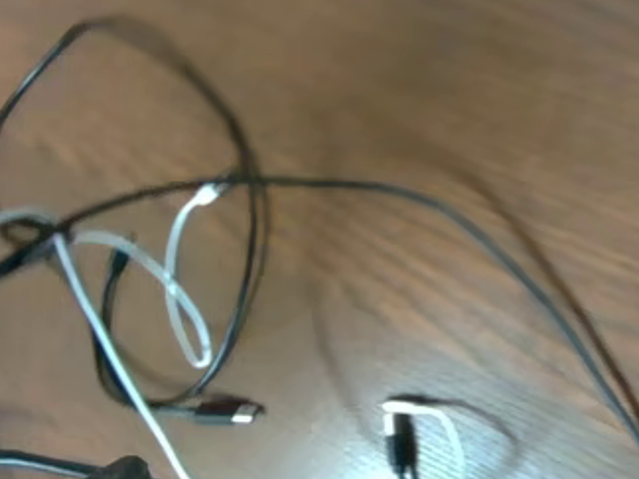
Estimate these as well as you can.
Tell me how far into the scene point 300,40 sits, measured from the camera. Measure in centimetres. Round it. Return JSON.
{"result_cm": 44}
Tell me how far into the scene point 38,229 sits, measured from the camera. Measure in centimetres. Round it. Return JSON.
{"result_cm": 55}
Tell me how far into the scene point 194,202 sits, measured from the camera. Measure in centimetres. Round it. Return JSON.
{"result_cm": 47}
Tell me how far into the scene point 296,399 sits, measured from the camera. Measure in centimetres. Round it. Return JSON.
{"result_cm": 41}
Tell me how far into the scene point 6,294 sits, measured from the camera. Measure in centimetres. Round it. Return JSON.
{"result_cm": 56}
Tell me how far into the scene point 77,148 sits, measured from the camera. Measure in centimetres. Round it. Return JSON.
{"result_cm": 54}
